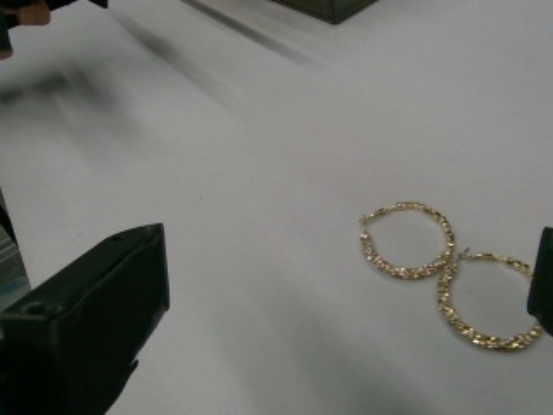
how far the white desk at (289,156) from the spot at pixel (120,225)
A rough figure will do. about 11 cm
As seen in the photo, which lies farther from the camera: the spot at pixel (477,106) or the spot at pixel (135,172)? the spot at pixel (135,172)
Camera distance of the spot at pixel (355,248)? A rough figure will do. about 18 cm
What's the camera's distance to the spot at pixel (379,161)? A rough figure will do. about 21 cm
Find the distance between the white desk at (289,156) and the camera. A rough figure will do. about 23 cm
